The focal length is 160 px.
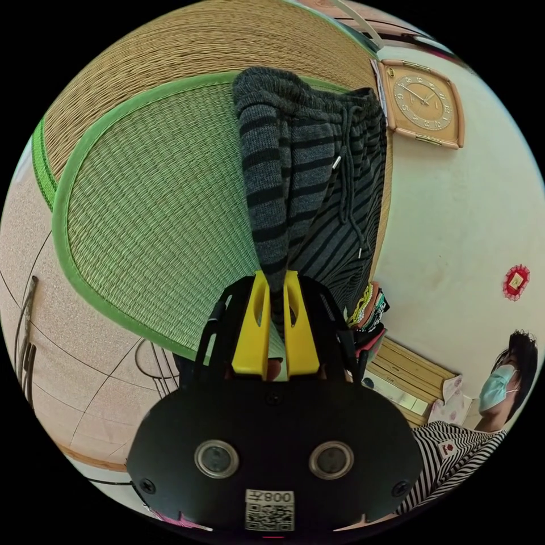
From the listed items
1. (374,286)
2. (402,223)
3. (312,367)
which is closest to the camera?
(312,367)

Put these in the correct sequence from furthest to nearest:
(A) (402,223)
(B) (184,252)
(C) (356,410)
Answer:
(A) (402,223) → (B) (184,252) → (C) (356,410)

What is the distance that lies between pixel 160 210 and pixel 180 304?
0.361ft

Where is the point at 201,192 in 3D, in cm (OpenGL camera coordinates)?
(-7.7, 8.9, -14.0)

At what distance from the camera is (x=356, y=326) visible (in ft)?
3.733

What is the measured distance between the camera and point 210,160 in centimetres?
12.9

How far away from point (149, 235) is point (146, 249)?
0.56 inches

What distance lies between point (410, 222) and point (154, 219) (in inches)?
43.07

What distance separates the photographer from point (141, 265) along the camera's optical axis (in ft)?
0.404

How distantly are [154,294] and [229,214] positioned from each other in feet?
0.414

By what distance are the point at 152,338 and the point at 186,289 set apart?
8.0 cm

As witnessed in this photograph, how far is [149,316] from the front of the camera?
14.5 cm

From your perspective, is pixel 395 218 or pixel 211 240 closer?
pixel 211 240

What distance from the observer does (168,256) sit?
0.143 m

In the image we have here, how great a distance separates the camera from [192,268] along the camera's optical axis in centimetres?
16.9

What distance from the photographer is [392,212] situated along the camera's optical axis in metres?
0.728

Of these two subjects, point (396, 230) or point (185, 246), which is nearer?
point (185, 246)

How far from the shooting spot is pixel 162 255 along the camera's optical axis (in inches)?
5.37

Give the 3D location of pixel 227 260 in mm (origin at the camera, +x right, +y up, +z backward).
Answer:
(-63, 23, -200)

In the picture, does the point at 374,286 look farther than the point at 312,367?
Yes

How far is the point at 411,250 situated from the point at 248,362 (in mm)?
1188

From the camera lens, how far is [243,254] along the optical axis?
0.215m

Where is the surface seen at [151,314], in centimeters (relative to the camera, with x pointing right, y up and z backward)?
(-14.3, -4.1, -14.6)
